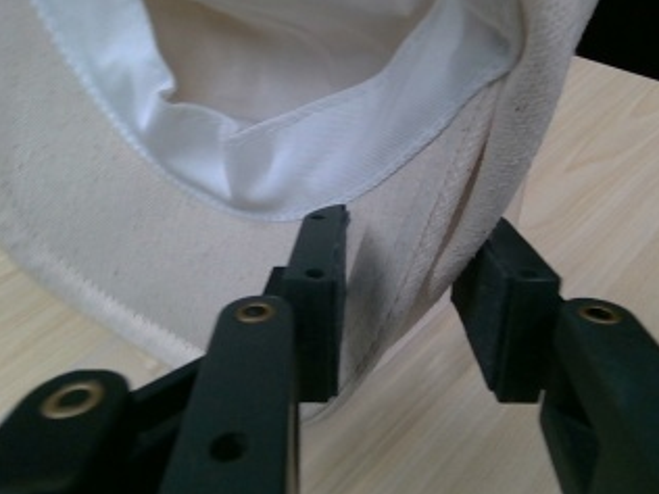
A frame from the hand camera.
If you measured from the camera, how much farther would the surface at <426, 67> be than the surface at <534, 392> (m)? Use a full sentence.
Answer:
From the viewpoint, the surface at <426, 67> is farther than the surface at <534, 392> by approximately 0.03 m.
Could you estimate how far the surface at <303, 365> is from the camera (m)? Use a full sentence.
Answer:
Looking through the camera, the surface at <303, 365> is about 0.08 m away.
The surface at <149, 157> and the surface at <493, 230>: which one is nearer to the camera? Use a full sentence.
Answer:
For the surface at <149, 157> versus the surface at <493, 230>, closer to the camera is the surface at <493, 230>.
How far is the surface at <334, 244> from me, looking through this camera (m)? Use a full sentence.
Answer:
The camera is separated from the surface at <334, 244> by 0.09 m.
